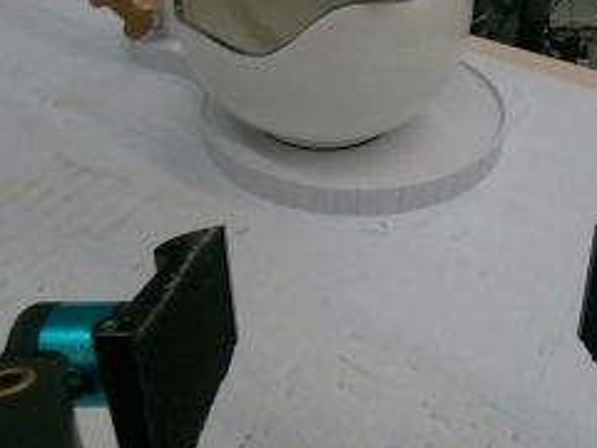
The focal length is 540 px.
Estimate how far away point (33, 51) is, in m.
0.356
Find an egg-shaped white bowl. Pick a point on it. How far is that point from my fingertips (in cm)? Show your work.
Where the fingertips would meet: pixel (407, 322), depth ≈ 11.2 cm
Egg-shaped white bowl: pixel (332, 90), depth ≈ 21.6 cm
Ahead = object depth − fingertip depth = 21.6 − 11.2 = 10.4 cm
Right of the fingertips ≈ -2.2 cm
Down from the fingertips ≈ -8.7 cm
Distance = √(ahead² + right² + down²) = √(10.4² + (-2.2)² + (-8.7)²) = 13.7 cm
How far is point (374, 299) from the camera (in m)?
0.218
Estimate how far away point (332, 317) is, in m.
0.211
